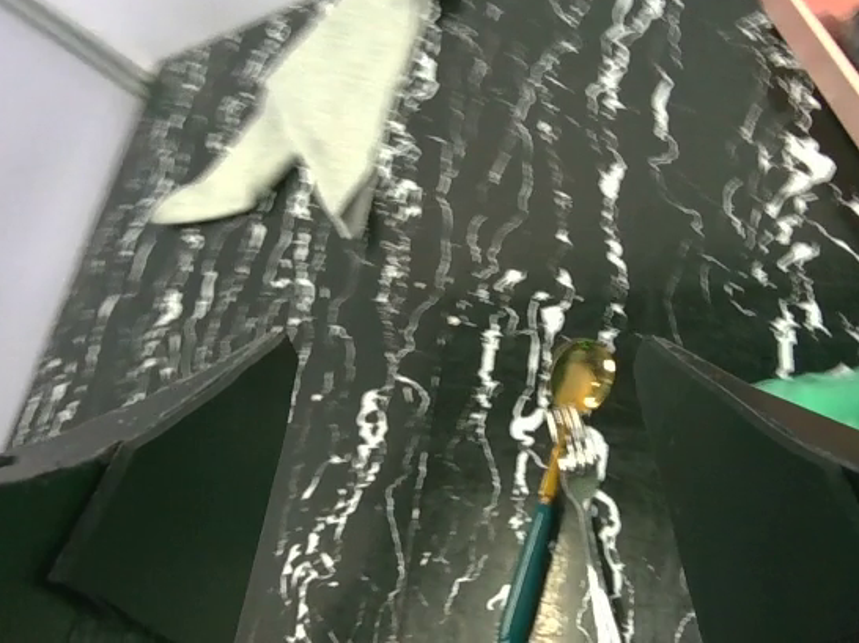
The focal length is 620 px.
The teal handle on the left side of the tool?
Answer:
Nope.
In this picture, how far from the camera is the teal handle, in m? Answer in a sentence.
Answer:
The teal handle is at a depth of 0.360 metres.
